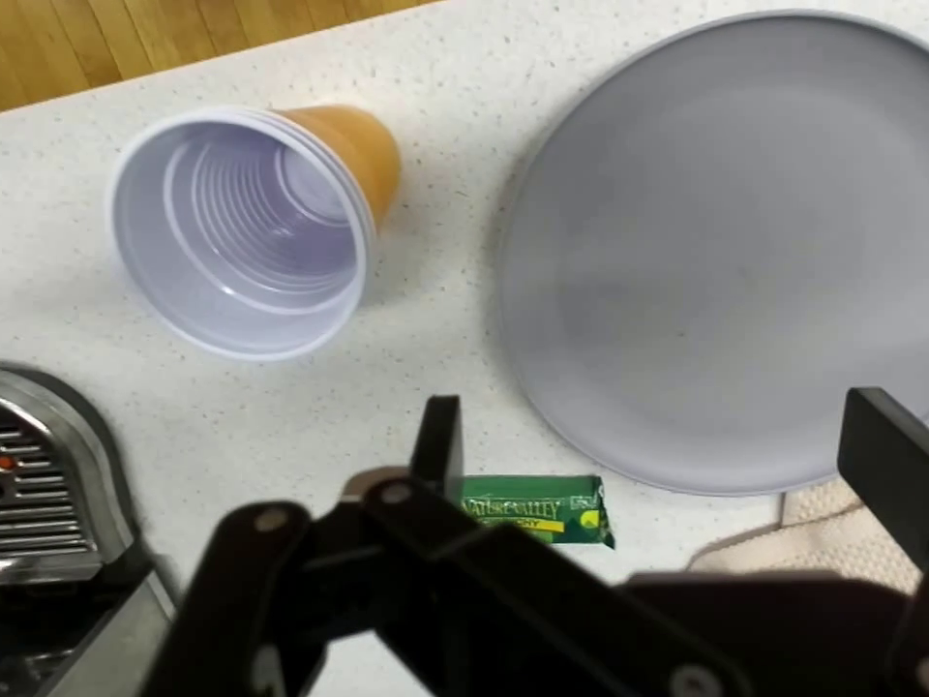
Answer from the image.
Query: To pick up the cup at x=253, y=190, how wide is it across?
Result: 3.7 in.
